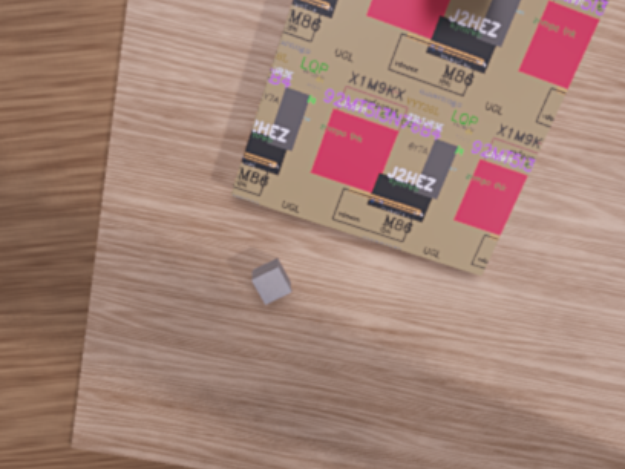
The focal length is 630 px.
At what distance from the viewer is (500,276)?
0.415 m

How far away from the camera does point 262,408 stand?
433 millimetres

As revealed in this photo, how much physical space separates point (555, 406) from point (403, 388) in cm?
10.8

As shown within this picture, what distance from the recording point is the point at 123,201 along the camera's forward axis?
0.385m

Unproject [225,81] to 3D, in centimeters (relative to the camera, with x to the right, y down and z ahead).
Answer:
(-5.1, -8.9, 36.8)

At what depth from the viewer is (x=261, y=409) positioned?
43.3cm

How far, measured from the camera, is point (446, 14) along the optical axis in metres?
0.351

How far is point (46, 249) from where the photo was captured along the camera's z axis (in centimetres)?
39.3

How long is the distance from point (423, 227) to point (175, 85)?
170 millimetres

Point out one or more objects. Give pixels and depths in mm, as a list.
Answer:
- cube [271, 281]: 387 mm
- book [417, 103]: 364 mm

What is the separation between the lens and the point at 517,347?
431 mm

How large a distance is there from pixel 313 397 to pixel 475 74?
233 millimetres

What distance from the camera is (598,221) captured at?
40.8 centimetres

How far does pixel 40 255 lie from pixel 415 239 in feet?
0.776

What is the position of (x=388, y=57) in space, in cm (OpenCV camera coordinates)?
(4.2, -9.8, 35.6)
